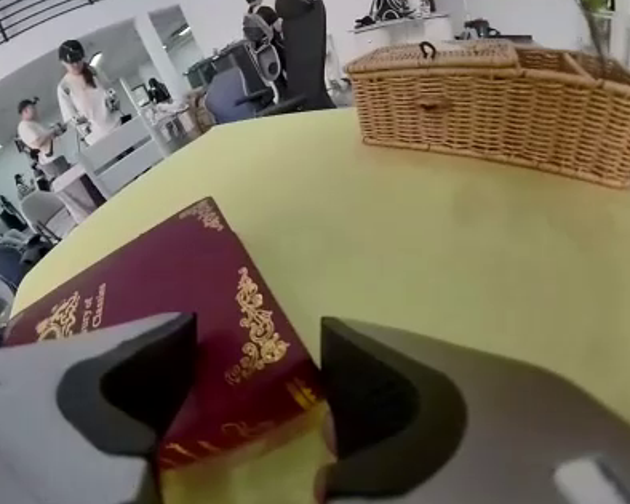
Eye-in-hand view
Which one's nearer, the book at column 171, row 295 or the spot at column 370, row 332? spot at column 370, row 332
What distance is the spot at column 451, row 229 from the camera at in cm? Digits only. 18.3
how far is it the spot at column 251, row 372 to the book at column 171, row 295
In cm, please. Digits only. 5.8
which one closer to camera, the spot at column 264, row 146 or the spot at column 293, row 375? spot at column 293, row 375
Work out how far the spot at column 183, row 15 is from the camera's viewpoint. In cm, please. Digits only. 246.3
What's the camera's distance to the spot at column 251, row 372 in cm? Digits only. 9.9
